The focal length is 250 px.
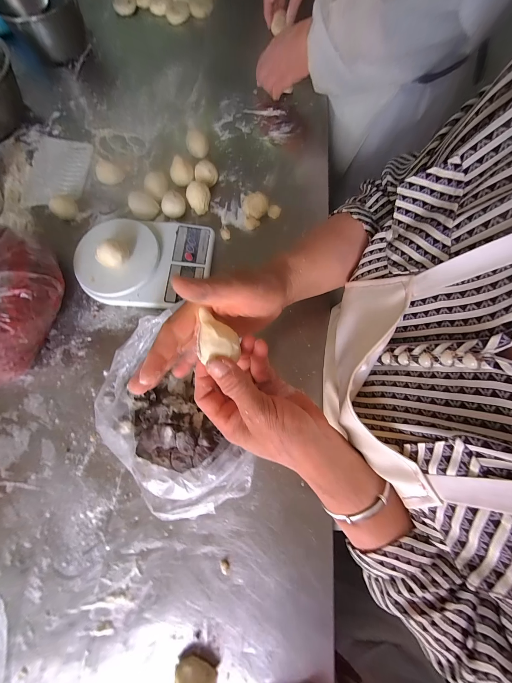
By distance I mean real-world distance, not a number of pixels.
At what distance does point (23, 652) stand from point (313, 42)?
905mm

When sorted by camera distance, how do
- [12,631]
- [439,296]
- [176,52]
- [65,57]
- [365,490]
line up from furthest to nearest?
[176,52] > [65,57] > [12,631] > [365,490] > [439,296]

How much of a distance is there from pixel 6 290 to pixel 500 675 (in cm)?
59.1

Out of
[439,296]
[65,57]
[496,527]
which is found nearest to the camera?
[496,527]

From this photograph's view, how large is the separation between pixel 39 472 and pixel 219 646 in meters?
0.319

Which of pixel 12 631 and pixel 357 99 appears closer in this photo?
pixel 12 631

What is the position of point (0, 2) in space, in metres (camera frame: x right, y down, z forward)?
(-0.549, -0.729, 0.540)

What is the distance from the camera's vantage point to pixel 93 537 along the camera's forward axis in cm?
32.7

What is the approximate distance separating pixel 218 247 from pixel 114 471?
1.257 feet

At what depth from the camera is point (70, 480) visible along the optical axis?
34.8cm

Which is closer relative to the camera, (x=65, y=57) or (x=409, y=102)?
(x=409, y=102)

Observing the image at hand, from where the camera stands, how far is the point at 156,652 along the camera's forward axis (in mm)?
293

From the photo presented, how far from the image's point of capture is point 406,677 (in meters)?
0.367

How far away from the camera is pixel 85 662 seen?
29.7 centimetres

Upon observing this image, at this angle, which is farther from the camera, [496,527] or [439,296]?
[439,296]

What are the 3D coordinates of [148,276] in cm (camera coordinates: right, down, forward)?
(-17.2, -10.4, 40.2)

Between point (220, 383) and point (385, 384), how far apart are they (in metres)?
0.142

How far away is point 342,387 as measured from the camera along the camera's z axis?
266mm

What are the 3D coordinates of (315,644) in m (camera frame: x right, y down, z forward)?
(0.069, 0.353, 0.292)

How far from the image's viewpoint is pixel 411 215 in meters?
0.224

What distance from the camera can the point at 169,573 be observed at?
0.317m

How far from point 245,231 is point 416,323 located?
0.341 metres

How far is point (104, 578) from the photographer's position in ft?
1.033
